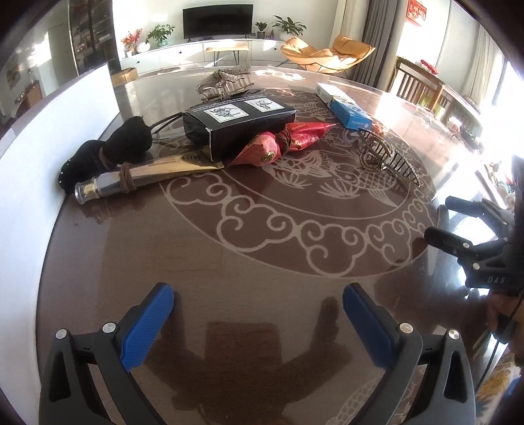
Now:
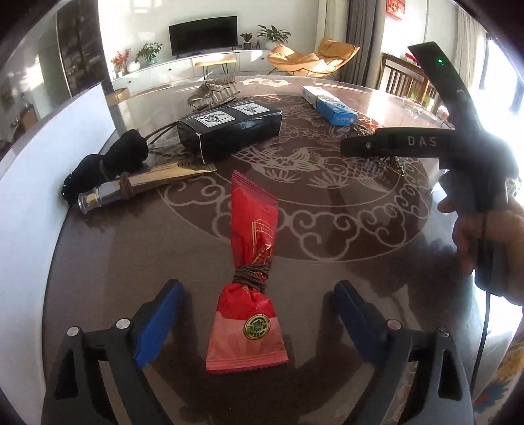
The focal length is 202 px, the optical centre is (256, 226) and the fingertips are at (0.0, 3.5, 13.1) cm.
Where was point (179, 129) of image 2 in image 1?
[186, 122]
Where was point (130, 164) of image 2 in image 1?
[132, 153]
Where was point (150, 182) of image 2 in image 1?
[152, 176]
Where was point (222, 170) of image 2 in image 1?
[230, 168]
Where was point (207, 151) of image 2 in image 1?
[216, 148]
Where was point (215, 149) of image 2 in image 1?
[224, 146]
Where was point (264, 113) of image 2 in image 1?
[278, 111]
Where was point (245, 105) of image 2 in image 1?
[258, 99]
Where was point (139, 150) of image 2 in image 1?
[142, 139]
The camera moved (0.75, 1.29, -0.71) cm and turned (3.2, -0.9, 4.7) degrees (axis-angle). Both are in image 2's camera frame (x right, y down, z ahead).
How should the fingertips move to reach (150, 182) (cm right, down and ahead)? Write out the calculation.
Same point in image 1: (152, 176)
Lens distortion: large, but it mostly cancels out here
Without the rotation = (152, 176) rotated by (-3.2, 0.9, -4.7) degrees = (154, 197)
Parallax in y = 197 − 182 = 15 px
Pixels from centre = 197 − 226 = -29 px
Depth = (focal length × move down − pixels from centre × move ahead) ÷ parallax = (202 × 1.29 − (-29) × (-0.71)) ÷ 15 = (260.58 − 20.59) ÷ 15 = 239.99 ÷ 15 = 16.0 cm
Right of the camera ≈ -9.6 cm
Down from the camera ≈ -4.0 cm
Offset = (right, down, depth) − fingertips = (-9.6, -4.0, 16.0) − (0.0, 3.5, 13.1) = (-9.6, -7.5, 2.9) cm
If I closed now, would that point be between the fingertips? no
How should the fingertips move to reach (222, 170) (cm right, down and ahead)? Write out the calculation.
Same point in image 1: (230, 168)
Lens distortion: small
Without the rotation = (230, 168) rotated by (-3.2, 0.9, -4.7) degrees = (229, 182)
Parallax in y = 182 − 170 = 12 px
Pixels from centre = 182 − 226 = -44 px
Depth = (focal length × move down − pixels from centre × move ahead) ÷ parallax = (202 × 1.29 − (-44) × (-0.71)) ÷ 12 = (260.58 − 31.24) ÷ 12 = 229.34 ÷ 12 = 19.1 cm
Right of the camera ≈ -3.4 cm
Down from the camera ≈ -5.6 cm
Offset = (right, down, depth) − fingertips = (-3.4, -5.6, 19.1) − (0.0, 3.5, 13.1) = (-3.4, -9.1, 6.0) cm
If I closed now, would that point be between the fingertips? no
